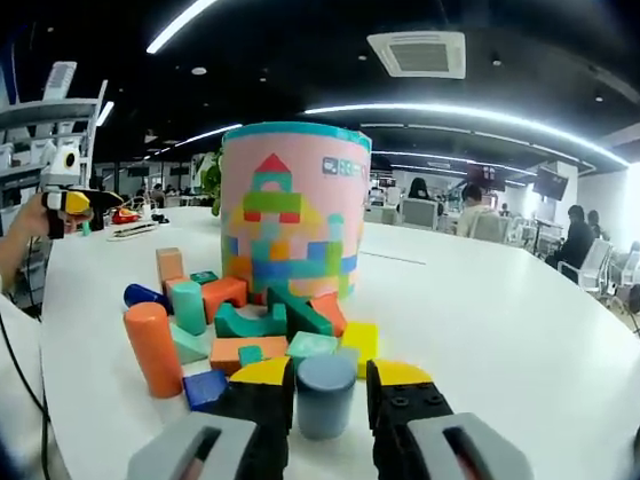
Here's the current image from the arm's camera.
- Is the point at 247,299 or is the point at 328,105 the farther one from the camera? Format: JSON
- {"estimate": "point at 328,105"}
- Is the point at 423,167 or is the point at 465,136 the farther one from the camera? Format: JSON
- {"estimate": "point at 423,167"}
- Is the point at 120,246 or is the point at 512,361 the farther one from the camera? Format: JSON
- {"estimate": "point at 120,246"}
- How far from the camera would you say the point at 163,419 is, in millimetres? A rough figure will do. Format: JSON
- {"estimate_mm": 89}
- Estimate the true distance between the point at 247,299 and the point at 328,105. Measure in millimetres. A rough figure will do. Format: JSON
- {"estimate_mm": 4470}
